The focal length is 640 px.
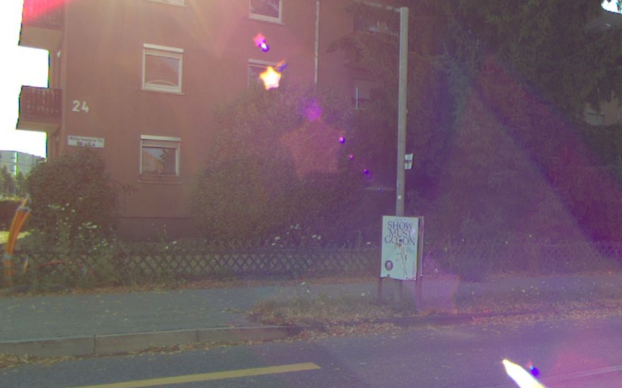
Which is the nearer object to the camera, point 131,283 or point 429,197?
point 131,283

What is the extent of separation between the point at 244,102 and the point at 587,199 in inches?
368

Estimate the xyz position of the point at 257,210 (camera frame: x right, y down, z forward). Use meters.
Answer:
(-1.34, 0.41, 16.80)

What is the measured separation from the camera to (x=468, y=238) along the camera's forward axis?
582 inches

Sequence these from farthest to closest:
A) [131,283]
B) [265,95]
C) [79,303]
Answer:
[265,95]
[131,283]
[79,303]

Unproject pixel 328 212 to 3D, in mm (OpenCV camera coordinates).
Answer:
(476, 490, 17130)

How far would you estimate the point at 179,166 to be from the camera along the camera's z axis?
21.5m

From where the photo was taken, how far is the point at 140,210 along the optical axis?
68.8ft

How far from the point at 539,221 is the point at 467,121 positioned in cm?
283

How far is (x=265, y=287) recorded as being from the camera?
10.3 m

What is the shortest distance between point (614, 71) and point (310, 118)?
26.9 feet

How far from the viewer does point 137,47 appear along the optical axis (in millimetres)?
20878

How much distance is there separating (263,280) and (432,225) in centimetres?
642

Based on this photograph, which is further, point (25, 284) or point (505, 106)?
point (505, 106)

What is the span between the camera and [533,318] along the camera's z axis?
8.47 m

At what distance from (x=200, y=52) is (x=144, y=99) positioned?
237cm

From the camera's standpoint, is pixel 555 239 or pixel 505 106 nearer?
pixel 555 239

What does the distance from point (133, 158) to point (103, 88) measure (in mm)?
2189

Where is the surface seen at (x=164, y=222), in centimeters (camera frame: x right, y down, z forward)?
(-465, 89, 2132)

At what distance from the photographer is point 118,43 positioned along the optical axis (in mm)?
20676

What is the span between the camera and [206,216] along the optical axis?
1766cm

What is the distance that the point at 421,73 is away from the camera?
53.8 feet

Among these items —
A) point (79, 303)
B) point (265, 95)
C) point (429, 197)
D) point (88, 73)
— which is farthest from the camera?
point (88, 73)
